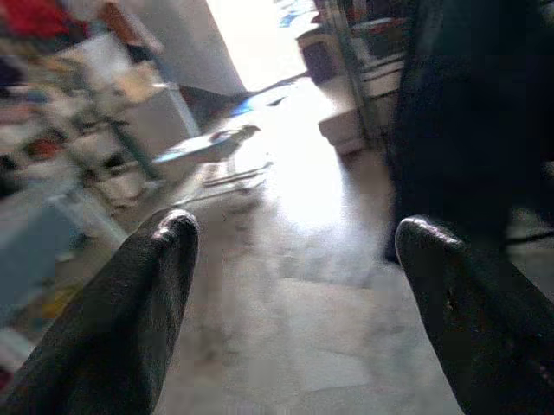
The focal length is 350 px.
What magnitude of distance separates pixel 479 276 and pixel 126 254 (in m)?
0.069

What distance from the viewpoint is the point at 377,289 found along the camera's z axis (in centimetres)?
97.9

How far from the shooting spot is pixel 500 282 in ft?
0.207

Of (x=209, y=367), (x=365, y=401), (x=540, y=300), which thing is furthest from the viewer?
(x=209, y=367)

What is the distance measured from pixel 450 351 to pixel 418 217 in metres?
0.035

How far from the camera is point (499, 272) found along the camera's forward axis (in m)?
0.065

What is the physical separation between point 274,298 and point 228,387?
289 millimetres

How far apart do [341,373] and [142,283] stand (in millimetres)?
886

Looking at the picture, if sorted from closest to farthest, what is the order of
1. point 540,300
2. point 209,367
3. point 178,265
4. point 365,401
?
point 540,300 → point 178,265 → point 365,401 → point 209,367

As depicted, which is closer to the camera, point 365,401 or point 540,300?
point 540,300

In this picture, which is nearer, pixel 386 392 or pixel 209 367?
pixel 386 392

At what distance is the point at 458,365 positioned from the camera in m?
0.073

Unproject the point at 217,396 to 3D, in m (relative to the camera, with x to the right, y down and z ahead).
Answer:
(-0.162, 0.490, 0.900)

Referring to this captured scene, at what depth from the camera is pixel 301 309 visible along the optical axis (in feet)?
3.350

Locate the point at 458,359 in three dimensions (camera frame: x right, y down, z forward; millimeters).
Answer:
(37, 32, 73)

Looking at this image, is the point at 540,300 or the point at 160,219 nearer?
the point at 540,300

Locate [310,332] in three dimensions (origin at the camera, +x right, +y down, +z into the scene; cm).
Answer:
(8.0, 34.2, 95.0)

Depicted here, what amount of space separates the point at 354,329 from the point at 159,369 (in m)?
0.911

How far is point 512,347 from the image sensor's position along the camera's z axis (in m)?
0.057

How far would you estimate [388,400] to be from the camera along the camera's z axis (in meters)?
0.772

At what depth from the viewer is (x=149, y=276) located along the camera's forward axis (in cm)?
6.5

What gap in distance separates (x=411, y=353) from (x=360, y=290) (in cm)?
22.2

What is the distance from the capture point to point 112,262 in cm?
6.9
